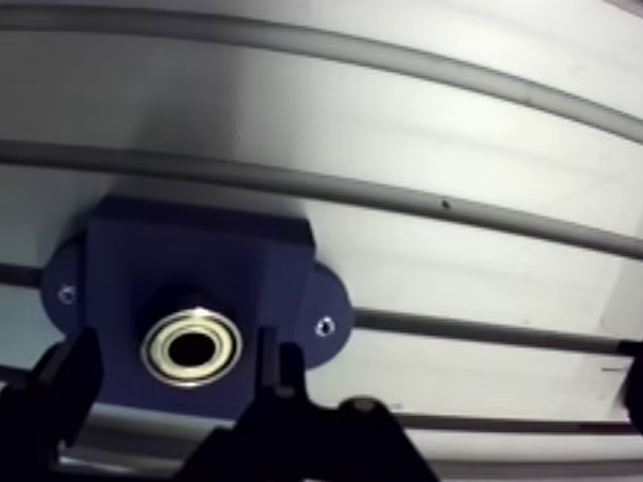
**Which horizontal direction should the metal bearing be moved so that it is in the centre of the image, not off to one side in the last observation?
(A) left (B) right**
B

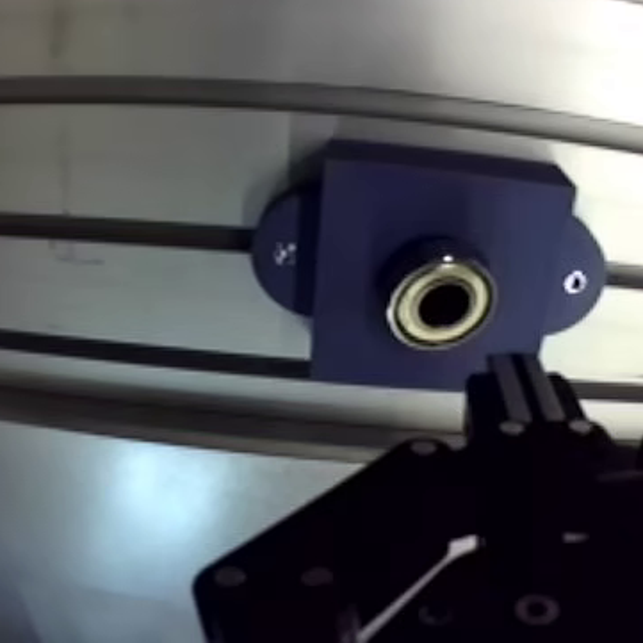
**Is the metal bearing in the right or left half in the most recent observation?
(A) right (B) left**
A

